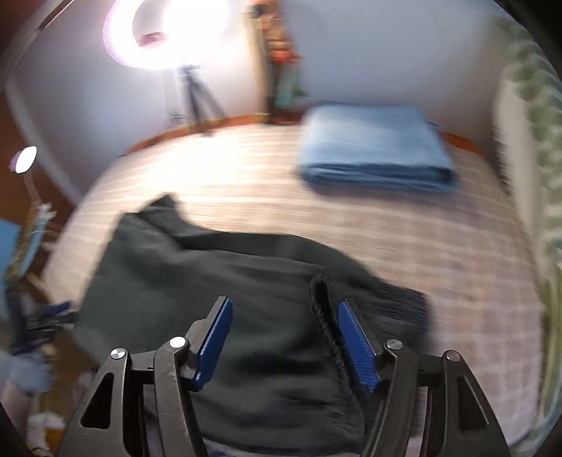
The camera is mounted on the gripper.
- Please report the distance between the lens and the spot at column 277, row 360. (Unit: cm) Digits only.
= 16.5
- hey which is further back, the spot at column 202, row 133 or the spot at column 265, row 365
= spot at column 202, row 133
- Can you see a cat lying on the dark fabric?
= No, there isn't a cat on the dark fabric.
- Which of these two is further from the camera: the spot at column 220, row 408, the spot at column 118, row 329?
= spot at column 118, row 329
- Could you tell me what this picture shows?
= A gripper with black jaws and blue tips reaches toward a rumpled dark garment or cloth on a light woven-looking surface, with a folded blue cloth and a lit ring light on a tripod behind it.
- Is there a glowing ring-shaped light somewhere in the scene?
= Yes, a bright ring-shaped light is glowing near the top left.
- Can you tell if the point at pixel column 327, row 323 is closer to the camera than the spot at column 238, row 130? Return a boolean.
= True
